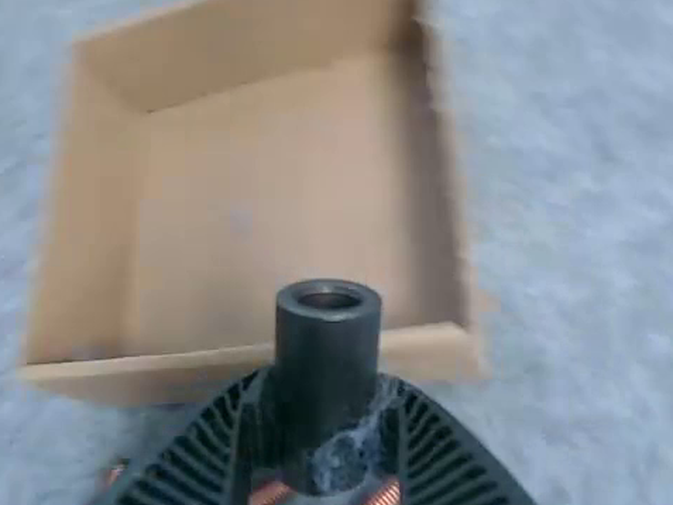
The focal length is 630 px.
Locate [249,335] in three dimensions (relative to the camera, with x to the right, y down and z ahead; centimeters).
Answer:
(-3.5, 3.3, 25.3)

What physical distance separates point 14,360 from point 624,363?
25.4 centimetres

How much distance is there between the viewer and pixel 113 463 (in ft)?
0.832

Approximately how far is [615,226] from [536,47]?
0.276 ft

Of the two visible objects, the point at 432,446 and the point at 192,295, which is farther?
the point at 192,295

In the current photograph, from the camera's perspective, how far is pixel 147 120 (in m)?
0.315

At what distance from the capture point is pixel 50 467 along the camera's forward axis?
263mm

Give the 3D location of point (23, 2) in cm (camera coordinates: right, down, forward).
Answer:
(-18.7, -15.0, 39.2)

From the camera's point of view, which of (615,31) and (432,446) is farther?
(615,31)

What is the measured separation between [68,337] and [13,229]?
10.9 cm

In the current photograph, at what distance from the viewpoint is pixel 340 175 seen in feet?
0.874

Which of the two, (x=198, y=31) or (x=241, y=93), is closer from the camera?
(x=198, y=31)

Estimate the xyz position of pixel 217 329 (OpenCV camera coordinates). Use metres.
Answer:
(-0.048, 0.031, 0.259)

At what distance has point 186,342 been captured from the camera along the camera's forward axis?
0.261 meters

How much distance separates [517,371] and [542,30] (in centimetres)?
14.0

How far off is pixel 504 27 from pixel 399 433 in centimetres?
21.1

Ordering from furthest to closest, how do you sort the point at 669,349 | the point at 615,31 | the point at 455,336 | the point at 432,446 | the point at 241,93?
1. the point at 241,93
2. the point at 615,31
3. the point at 669,349
4. the point at 455,336
5. the point at 432,446

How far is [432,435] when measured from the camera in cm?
10.4

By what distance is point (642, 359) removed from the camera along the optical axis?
20.2cm

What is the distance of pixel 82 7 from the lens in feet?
1.213

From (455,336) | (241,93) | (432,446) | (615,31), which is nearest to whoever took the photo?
(432,446)

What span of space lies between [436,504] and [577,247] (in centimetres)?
15.6

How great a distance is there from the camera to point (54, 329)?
23.8cm
